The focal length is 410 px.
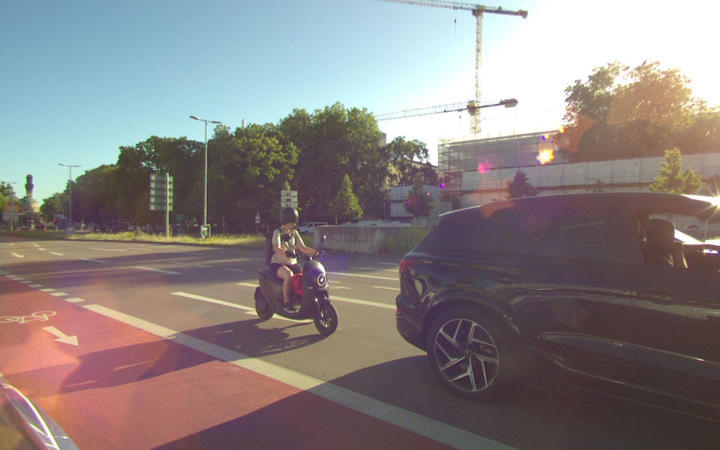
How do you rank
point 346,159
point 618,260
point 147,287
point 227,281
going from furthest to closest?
point 346,159 → point 227,281 → point 147,287 → point 618,260

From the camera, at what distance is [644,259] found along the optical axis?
8.85ft

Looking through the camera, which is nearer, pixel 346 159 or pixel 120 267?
pixel 120 267

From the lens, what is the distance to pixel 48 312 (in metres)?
7.08

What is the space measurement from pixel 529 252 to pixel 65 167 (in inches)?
2307

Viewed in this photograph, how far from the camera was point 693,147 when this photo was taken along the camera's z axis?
44805 millimetres

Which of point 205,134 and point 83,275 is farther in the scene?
point 205,134

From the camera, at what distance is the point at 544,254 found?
9.99 feet

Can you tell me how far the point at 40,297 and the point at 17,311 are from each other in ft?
4.66

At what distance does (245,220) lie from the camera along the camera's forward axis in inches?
2480

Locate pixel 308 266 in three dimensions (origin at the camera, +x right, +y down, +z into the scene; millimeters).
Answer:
(-688, 532, 5454)

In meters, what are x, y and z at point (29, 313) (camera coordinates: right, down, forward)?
(-5.63, 1.46, 7.06)

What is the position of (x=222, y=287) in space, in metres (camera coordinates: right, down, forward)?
(-3.17, 1.38, 9.48)

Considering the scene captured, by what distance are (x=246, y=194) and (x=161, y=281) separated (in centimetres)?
6074

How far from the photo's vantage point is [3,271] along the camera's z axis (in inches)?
541

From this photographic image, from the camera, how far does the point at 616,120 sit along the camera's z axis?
49267mm

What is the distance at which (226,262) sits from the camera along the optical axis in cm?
1572

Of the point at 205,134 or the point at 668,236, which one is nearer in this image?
the point at 668,236

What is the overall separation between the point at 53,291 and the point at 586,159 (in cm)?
5721

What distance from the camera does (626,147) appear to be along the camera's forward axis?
157 feet

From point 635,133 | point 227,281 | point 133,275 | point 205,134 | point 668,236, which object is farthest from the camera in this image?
point 635,133

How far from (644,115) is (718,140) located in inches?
605

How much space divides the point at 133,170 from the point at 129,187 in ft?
10.7
